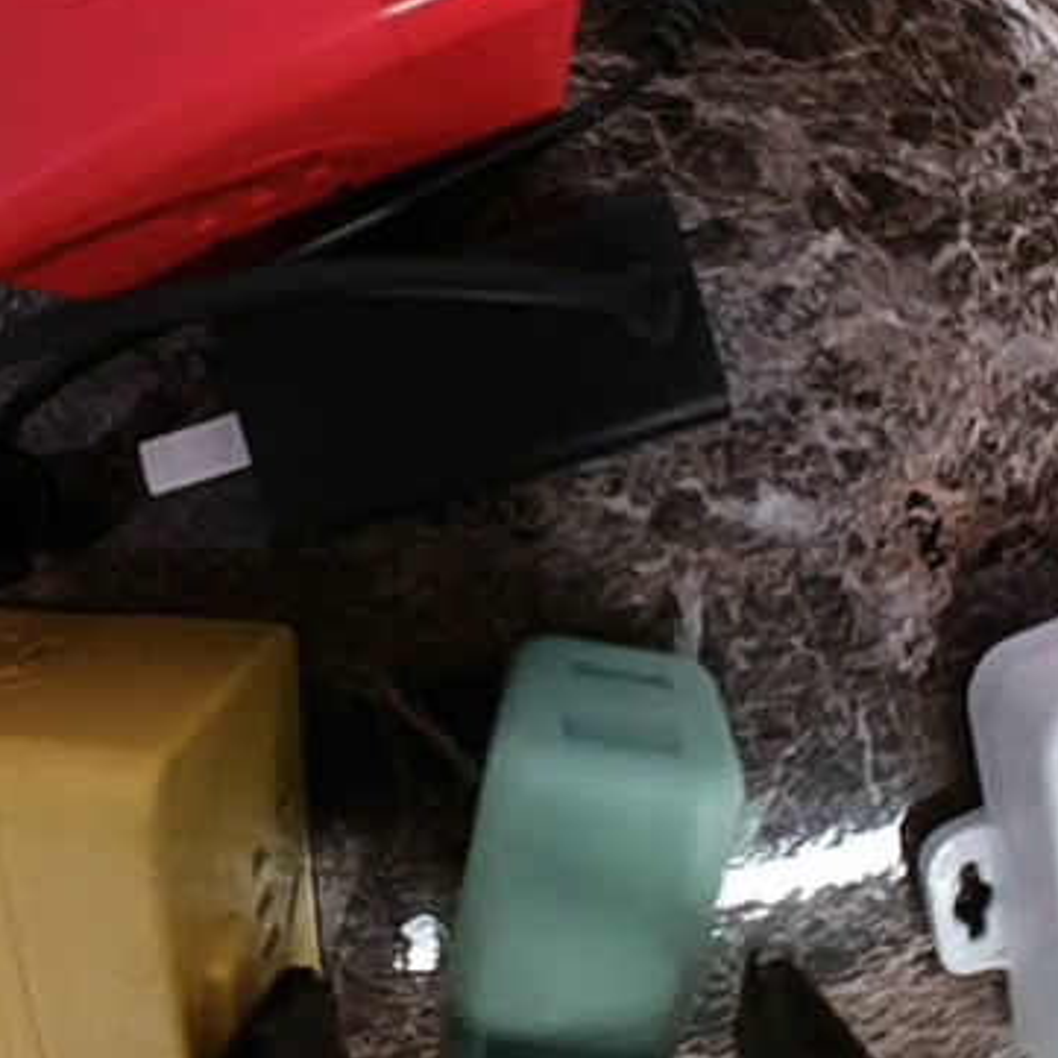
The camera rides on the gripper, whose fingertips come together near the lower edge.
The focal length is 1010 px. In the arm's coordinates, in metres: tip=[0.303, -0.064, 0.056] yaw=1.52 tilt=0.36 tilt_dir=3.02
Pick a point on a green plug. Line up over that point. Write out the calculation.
Green plug: pixel (611, 801)
Where the gripper would land: (555, 1006)
Error right in the image ≈ 0.006 m
Error up in the image ≈ 0.023 m
Image right, in the arm's axes = (cos(yaw), sin(yaw)) = (cos(1.52), sin(1.52)) = (0.051, 0.999)
Image up, in the arm's axes = (-sin(yaw), cos(yaw)) = (-0.999, 0.051)
Move = error right * image right + error up * image up = 0.006 * (0.051, 0.999) + 0.023 * (-0.999, 0.051) = (-0.023, 0.007) m
Goal = tip + move = (0.303, -0.064) + (-0.023, 0.007) = (0.280, -0.057) m
Distance to move = sqrt((-0.023)^2 + 0.007^2) = 0.024 m
Lined up before moving (within 0.02 m)? 0.024 >= 0.02, so no
